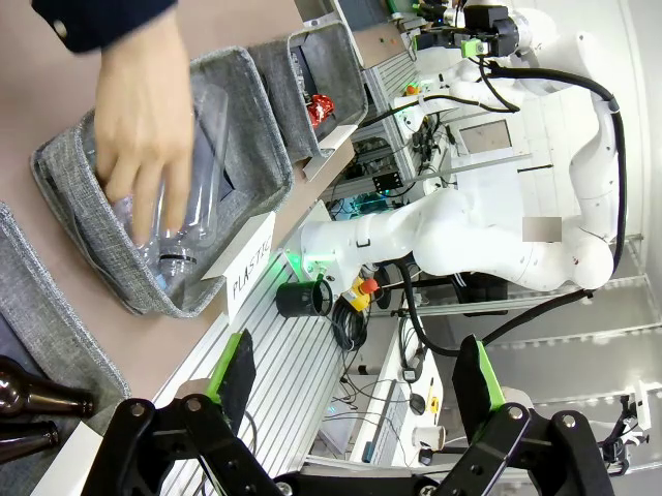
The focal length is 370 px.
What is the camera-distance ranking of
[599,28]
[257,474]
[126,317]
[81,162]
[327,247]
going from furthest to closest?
1. [599,28]
2. [327,247]
3. [126,317]
4. [81,162]
5. [257,474]

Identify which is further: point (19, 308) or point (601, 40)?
point (601, 40)

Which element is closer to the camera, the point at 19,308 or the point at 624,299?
the point at 19,308

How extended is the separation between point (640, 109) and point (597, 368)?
2.113 meters

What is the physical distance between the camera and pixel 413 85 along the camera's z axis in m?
1.666

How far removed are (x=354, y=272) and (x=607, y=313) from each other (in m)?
2.350

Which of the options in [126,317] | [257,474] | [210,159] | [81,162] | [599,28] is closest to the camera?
[257,474]

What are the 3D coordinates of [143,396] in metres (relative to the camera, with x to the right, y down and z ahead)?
(-0.237, 0.157, 0.393)

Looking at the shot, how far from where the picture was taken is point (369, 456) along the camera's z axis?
2.880 feet

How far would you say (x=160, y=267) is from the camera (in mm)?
411

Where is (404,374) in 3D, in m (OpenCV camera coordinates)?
(0.207, 0.336, 1.123)

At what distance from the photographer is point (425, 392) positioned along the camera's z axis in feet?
3.985

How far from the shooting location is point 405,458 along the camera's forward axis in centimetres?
102.9

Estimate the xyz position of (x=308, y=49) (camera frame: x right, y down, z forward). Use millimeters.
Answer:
(-61, -446, 671)

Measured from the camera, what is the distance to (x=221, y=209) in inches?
20.33

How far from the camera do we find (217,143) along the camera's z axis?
0.492m

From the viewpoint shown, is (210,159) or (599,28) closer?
(210,159)

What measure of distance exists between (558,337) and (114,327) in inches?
102.24

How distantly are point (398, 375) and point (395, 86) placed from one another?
49.54 inches

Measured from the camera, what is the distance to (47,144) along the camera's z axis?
0.282 meters

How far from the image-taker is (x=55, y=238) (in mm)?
302

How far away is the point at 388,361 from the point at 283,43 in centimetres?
87.5

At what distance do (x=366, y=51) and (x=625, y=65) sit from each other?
237.5cm
